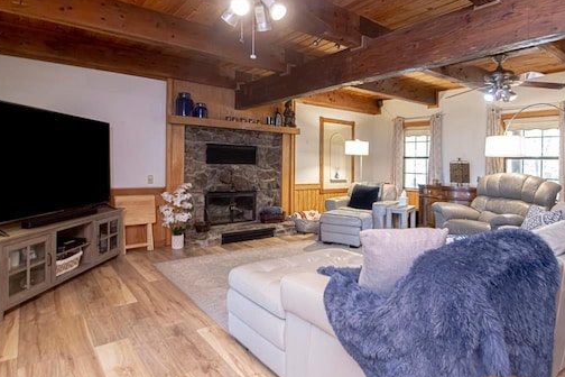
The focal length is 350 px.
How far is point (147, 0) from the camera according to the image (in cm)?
319

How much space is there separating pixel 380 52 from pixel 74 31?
11.8 ft

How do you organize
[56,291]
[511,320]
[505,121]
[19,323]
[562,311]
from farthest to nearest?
[505,121], [56,291], [19,323], [562,311], [511,320]

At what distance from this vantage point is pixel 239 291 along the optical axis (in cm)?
240

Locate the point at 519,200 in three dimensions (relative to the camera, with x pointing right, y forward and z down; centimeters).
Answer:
(333, 482, 16)

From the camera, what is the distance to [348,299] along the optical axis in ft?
5.14

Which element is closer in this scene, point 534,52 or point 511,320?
point 511,320

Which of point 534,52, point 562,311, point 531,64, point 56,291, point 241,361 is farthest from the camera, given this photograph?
point 531,64

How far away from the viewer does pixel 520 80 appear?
388 cm

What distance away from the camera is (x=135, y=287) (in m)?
3.53

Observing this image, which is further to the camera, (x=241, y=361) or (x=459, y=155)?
(x=459, y=155)

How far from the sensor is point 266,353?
216cm

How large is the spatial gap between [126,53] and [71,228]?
2379 mm

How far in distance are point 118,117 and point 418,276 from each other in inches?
179

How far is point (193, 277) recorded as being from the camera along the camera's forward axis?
12.4 ft

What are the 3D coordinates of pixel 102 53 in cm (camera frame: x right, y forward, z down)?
(-234, 445, -176)

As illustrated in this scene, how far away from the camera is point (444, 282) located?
130 cm

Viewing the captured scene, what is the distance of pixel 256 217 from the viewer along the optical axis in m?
6.11

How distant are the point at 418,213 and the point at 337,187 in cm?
174

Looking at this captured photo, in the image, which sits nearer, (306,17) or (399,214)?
(306,17)

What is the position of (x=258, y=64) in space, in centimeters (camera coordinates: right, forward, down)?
(-31, 428, -157)

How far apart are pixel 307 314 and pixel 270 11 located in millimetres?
1817

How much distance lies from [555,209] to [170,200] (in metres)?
4.70
